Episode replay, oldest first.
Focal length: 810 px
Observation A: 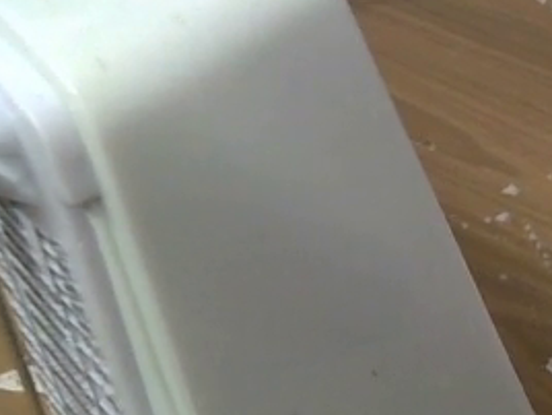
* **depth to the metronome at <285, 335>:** 8 cm
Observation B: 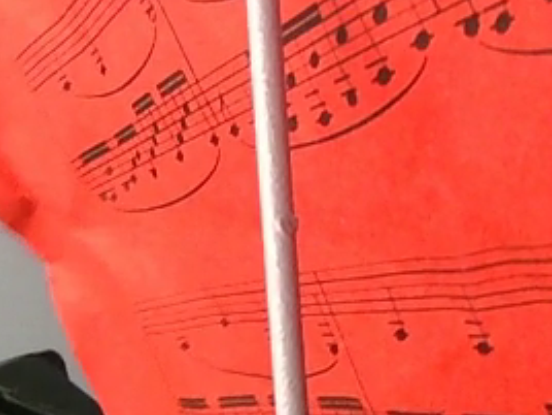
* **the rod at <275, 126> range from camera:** 8 cm
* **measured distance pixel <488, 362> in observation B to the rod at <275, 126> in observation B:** 3 cm
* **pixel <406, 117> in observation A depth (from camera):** 35 cm
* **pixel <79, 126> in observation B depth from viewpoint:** 13 cm
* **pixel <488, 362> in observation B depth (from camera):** 8 cm
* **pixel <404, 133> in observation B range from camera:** 7 cm
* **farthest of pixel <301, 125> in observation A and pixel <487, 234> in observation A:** pixel <487, 234> in observation A
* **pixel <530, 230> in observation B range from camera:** 7 cm
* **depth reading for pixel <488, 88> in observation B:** 6 cm
